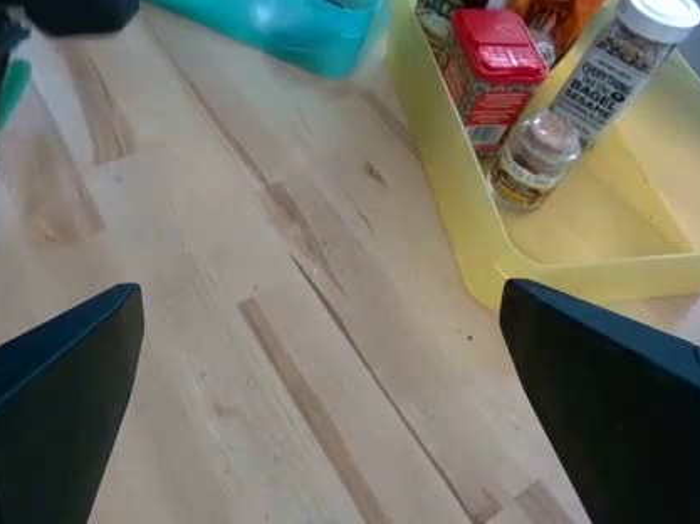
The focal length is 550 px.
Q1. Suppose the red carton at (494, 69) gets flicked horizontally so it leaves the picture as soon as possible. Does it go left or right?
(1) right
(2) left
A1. (1)

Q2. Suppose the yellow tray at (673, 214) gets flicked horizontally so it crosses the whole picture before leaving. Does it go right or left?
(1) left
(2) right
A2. (1)

